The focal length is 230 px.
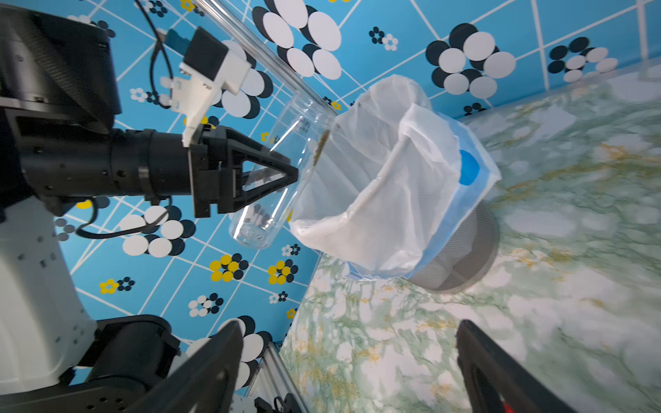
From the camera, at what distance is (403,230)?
0.770 feet

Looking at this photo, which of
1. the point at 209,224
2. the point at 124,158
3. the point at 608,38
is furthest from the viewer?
the point at 209,224

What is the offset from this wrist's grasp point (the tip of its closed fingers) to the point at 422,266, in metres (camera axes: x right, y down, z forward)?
(0.084, 0.013, 0.151)

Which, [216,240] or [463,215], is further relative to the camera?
[216,240]

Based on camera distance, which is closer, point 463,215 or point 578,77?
point 463,215

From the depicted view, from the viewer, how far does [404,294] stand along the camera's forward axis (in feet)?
1.468

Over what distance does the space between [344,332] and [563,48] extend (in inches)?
25.58

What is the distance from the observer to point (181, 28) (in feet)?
2.071

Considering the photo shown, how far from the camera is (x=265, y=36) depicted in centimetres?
66.1

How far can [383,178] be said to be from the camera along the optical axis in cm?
21.6

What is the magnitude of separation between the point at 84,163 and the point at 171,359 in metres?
0.281

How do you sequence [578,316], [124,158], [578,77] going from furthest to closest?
[578,77] > [578,316] > [124,158]

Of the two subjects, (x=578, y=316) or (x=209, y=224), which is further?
(x=209, y=224)

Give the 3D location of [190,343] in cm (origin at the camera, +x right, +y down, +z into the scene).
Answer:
(-41.1, 35.6, 61.8)

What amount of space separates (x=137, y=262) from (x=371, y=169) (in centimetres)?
60.3

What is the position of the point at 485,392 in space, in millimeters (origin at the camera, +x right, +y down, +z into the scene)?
(50, 63, 81)

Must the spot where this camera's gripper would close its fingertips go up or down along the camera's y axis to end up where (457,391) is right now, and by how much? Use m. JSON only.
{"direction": "down", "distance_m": 0.193}

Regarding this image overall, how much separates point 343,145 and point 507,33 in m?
0.347

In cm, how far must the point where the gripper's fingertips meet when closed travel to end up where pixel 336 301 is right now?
51.7

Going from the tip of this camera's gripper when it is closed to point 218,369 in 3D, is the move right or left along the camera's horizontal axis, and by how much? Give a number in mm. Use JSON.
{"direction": "left", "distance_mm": 45}

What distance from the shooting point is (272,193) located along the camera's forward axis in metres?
0.273

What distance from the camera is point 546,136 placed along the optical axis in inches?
15.68

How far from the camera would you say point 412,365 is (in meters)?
0.375

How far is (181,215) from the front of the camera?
60.9 centimetres

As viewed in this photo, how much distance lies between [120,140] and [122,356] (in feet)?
0.812

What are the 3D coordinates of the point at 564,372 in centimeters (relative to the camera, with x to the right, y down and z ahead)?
(24.5, 17.8, 25.6)

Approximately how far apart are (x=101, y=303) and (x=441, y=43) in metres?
0.920
